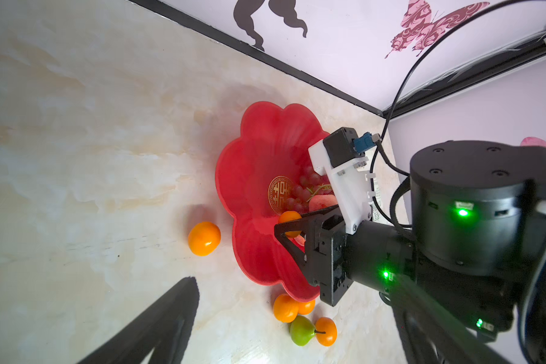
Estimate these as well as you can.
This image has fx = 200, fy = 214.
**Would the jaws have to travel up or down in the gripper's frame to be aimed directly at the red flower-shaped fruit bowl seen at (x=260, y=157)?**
Down

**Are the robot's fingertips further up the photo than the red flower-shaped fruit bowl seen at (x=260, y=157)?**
No

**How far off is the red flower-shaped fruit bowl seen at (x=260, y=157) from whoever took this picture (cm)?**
Roughly 30.3 cm

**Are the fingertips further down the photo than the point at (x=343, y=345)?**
No

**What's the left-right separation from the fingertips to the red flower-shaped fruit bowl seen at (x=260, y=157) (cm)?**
Left 4.4 cm

